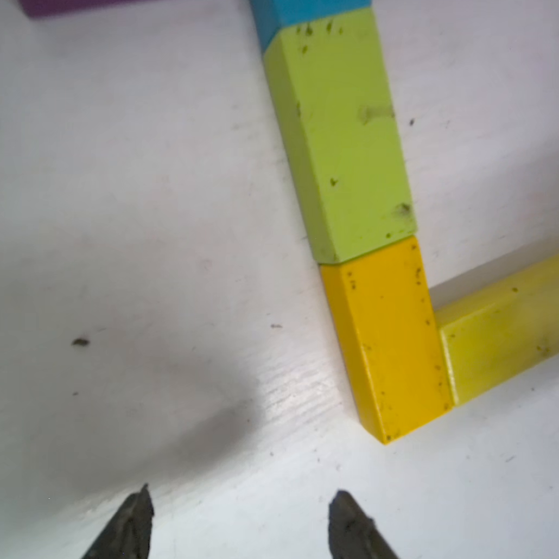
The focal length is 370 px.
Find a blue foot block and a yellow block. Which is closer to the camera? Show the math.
Blue foot block: at (285, 4), depth ≈ 9.4 cm
Yellow block: at (546, 307), depth ≈ 12.8 cm
Comparison: 9.4 < 12.8
Answer: blue foot block
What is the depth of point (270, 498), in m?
0.128
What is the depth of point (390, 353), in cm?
11.6
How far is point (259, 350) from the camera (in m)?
0.120
